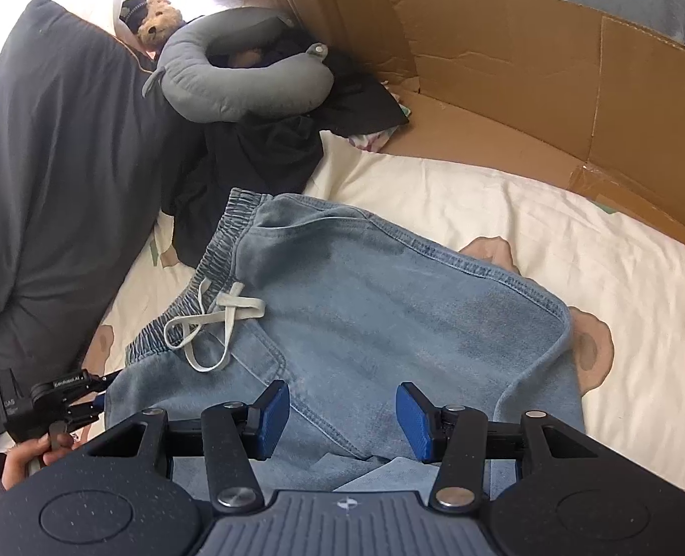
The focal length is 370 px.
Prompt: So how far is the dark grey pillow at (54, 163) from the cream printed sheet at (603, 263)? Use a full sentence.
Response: Measured in 3D, the distance from the dark grey pillow at (54, 163) to the cream printed sheet at (603, 263) is 0.801 m.

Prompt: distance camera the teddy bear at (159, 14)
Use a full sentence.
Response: In camera coordinates, the teddy bear at (159, 14) has a depth of 0.497 m.

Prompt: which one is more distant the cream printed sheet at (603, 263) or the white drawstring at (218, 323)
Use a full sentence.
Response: Comparing the white drawstring at (218, 323) and the cream printed sheet at (603, 263), the more distant object is the white drawstring.

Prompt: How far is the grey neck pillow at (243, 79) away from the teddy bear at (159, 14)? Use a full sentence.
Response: The actual distance between the grey neck pillow at (243, 79) and the teddy bear at (159, 14) is close to 0.283 m.

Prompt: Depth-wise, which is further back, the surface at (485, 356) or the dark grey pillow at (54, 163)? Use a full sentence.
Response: Out of the surface at (485, 356) and the dark grey pillow at (54, 163), the one further from the camera is the dark grey pillow at (54, 163).

